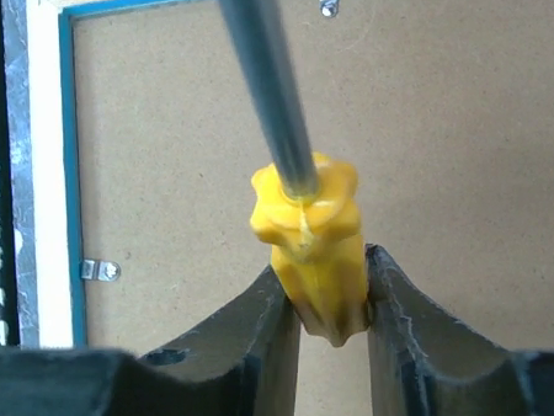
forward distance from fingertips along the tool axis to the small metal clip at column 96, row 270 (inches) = 1.4
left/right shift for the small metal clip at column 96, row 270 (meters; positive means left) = 0.100
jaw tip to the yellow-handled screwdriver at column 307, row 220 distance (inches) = 2.9
